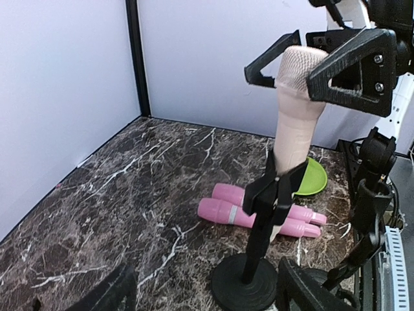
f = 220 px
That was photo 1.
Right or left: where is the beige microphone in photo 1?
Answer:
Right
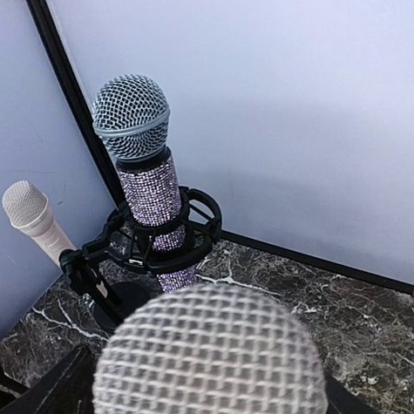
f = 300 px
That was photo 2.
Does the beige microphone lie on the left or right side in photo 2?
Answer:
Left
